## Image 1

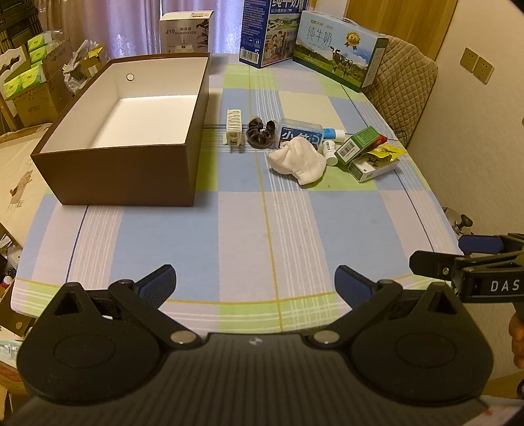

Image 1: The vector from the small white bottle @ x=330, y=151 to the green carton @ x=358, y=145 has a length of 0.062 meters.
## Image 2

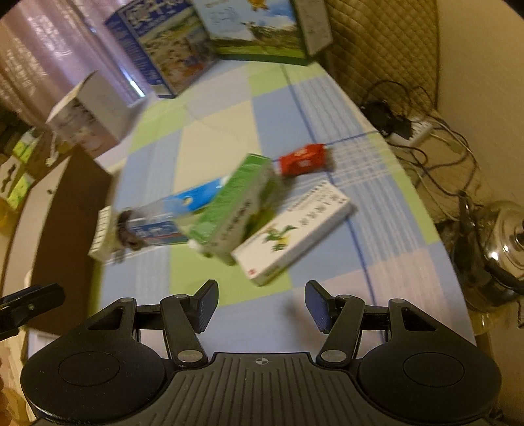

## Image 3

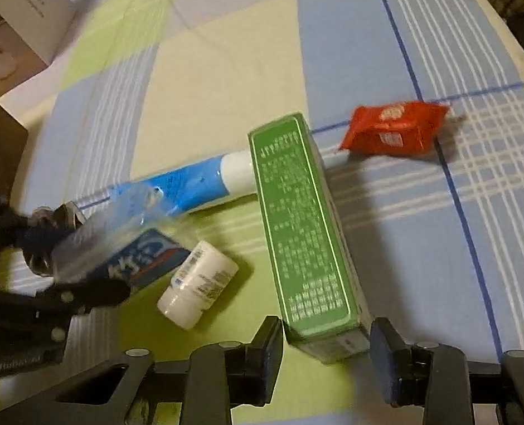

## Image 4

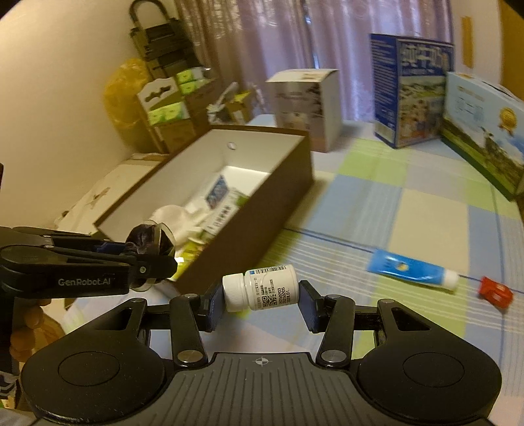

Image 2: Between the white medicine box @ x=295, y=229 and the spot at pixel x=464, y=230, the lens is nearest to the white medicine box @ x=295, y=229.
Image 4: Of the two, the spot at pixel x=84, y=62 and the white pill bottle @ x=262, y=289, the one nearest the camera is the white pill bottle @ x=262, y=289.
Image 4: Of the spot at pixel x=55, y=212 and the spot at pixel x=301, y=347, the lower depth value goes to the spot at pixel x=301, y=347.
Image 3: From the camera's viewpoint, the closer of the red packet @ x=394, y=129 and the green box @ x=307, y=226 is the green box.
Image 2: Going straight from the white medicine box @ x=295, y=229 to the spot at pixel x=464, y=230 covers 0.426 meters.
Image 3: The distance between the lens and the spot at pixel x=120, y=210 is 0.232 meters.
